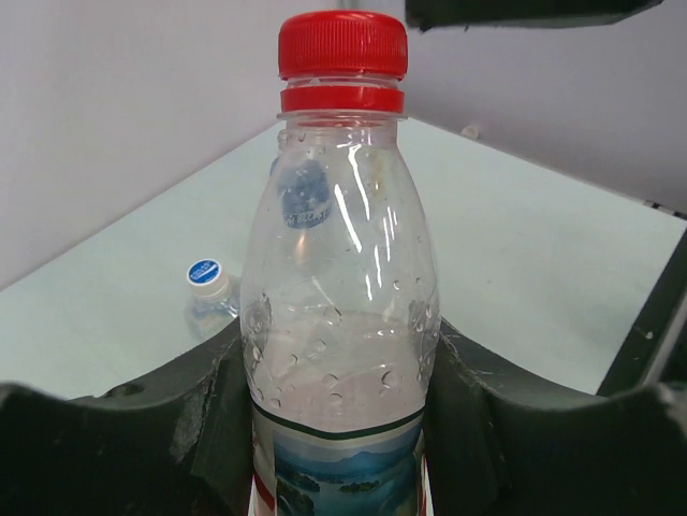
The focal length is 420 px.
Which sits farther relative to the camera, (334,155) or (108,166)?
(108,166)

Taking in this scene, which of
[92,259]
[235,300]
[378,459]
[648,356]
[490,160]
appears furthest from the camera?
[490,160]

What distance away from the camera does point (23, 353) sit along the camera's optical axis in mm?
536

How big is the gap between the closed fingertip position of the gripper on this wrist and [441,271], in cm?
44.0

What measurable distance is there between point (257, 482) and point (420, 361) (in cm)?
5.4

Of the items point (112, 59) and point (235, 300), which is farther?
point (112, 59)

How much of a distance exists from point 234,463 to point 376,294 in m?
0.052

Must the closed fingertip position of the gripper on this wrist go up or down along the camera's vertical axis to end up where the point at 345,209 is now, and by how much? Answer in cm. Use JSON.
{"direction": "up", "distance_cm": 3.0}

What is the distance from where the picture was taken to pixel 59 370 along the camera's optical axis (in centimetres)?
51.7

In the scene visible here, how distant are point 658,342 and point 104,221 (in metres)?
0.801

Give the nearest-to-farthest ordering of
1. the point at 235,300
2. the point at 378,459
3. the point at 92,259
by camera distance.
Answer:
the point at 378,459 < the point at 235,300 < the point at 92,259

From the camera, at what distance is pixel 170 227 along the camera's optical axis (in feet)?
2.209

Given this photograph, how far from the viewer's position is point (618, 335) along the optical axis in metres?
0.490

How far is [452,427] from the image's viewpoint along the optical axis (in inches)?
3.70

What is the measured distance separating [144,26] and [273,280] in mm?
664

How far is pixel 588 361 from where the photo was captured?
47.3 cm

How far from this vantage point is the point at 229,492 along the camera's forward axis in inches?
3.65

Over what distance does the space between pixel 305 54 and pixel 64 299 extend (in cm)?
63.9

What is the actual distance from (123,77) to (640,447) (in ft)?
2.388

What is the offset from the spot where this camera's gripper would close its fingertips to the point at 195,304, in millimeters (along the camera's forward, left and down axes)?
(208, 127, 19)

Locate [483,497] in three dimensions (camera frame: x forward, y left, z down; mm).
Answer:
(75, -24, 42)

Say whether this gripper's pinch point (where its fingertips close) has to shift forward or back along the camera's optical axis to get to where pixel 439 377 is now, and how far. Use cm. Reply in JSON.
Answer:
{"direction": "back", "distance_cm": 4.5}

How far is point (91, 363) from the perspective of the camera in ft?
1.703

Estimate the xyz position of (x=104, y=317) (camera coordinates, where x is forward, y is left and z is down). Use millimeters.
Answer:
(564, 329, 76)

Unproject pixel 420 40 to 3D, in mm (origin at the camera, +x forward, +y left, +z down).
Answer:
(801, -140, -424)

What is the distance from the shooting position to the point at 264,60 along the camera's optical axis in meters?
0.774
